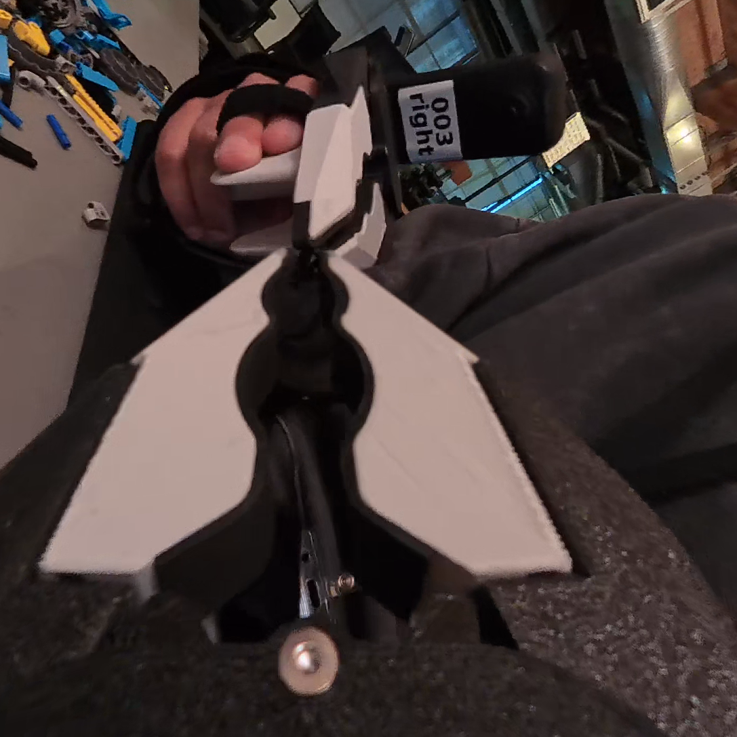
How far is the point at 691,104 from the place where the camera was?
4228 mm

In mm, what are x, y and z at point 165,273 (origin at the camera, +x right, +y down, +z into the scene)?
(-121, -57, 307)

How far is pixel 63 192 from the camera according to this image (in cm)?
28.8

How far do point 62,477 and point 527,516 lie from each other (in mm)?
61

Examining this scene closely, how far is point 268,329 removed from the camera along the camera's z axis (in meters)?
0.101

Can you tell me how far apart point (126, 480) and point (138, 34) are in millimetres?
682

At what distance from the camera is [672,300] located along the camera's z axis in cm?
38.3

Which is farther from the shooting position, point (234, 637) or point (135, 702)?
point (234, 637)

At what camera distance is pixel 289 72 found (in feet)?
0.834

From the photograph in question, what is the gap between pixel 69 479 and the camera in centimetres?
7.2

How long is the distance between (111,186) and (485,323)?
0.949 ft

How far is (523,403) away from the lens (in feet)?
0.297

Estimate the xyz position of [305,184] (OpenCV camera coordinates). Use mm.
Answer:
(-20, -57, 160)

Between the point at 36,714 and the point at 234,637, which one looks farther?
the point at 234,637

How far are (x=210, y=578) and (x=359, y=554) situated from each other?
0.021m

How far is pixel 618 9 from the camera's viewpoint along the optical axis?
12.168 feet

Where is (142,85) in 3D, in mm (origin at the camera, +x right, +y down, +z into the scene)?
(-210, -263, 460)

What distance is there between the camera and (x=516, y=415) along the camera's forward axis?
89mm

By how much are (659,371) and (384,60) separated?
4.007ft

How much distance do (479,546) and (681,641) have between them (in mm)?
21
